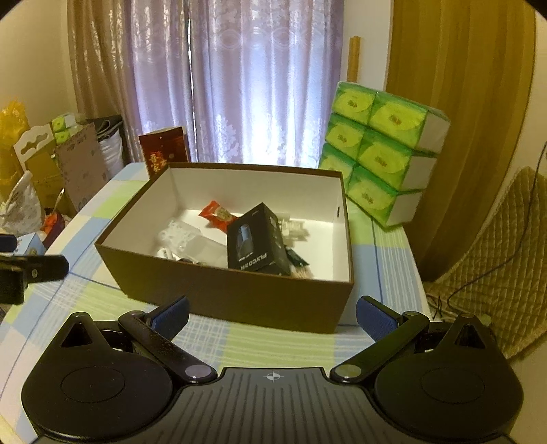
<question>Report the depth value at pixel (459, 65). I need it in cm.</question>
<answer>about 40.2 cm</answer>
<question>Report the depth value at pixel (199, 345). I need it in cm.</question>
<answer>about 31.9 cm</answer>
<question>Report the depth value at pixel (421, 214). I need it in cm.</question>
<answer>about 73.0 cm</answer>
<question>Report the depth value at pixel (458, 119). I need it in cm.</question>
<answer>about 50.2 cm</answer>
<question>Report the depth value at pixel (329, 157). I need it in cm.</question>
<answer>about 59.9 cm</answer>
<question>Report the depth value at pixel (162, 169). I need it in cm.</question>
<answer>about 45.3 cm</answer>
